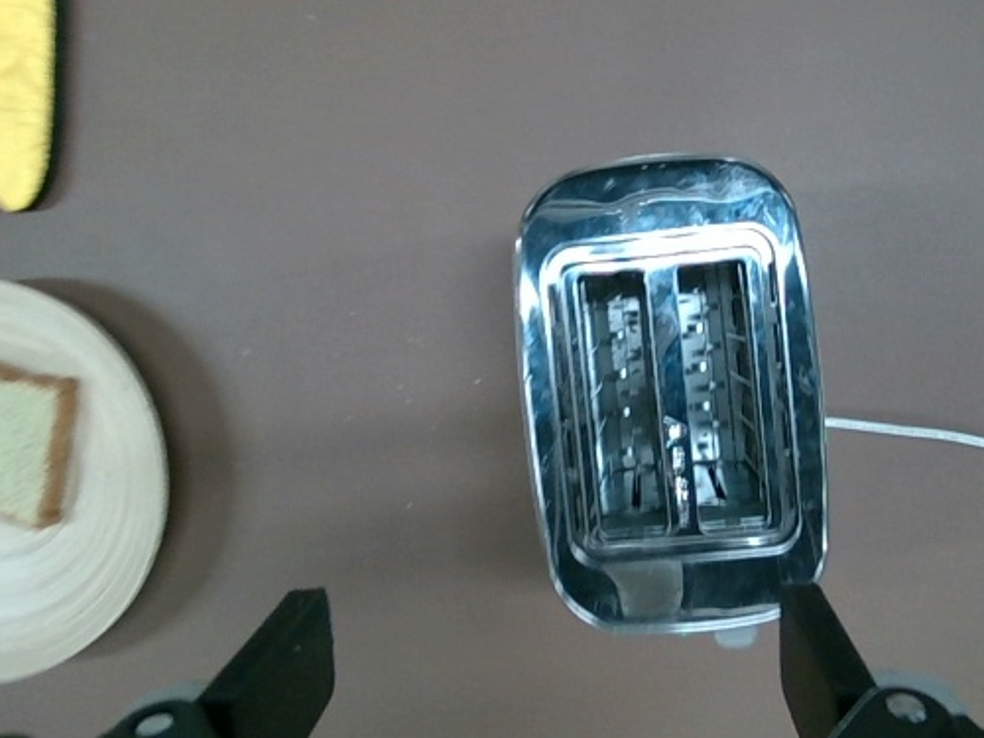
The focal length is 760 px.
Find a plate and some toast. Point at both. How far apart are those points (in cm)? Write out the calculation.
Plate: at (71, 595), depth ≈ 57.8 cm
Toast: at (22, 439), depth ≈ 58.1 cm
Offset across the image ≈ 12.5 cm
Depth offset = 58.1 - 57.8 = 0.3 cm
Distance = sqrt(offset across the image^2 + depth offset^2) = sqrt(12.5^2 + 0.3^2) = 12.5 cm
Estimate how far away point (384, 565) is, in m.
0.58
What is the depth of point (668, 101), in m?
0.56
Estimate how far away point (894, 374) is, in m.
0.56
